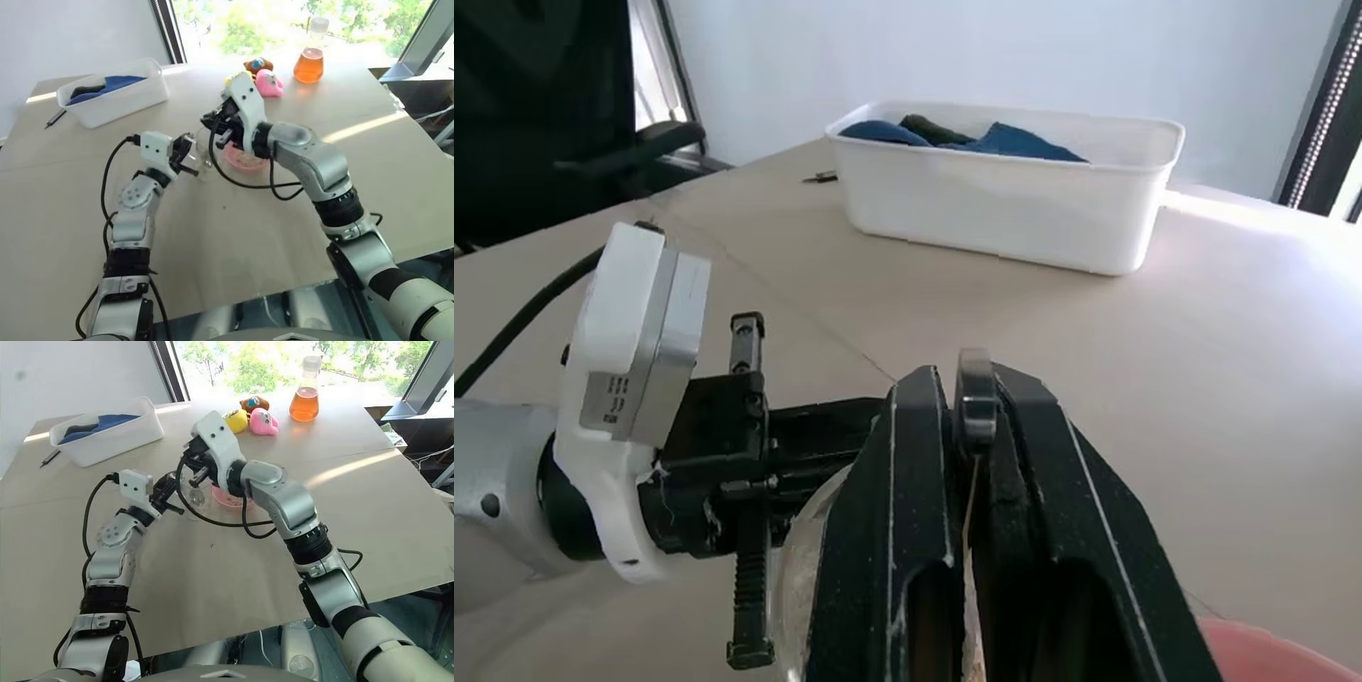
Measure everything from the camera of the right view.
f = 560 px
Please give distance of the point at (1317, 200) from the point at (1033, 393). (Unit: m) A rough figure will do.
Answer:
Looks like 0.74 m.
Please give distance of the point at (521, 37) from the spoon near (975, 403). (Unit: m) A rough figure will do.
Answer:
Looks like 1.07 m.
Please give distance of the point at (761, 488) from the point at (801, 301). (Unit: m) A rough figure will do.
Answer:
Looks like 0.27 m.
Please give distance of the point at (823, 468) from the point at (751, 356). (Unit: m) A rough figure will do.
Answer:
Looks like 0.05 m.
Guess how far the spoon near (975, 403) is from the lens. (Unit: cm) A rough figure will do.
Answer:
Close to 7 cm.
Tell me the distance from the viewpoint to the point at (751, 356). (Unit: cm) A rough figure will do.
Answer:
Close to 18 cm.
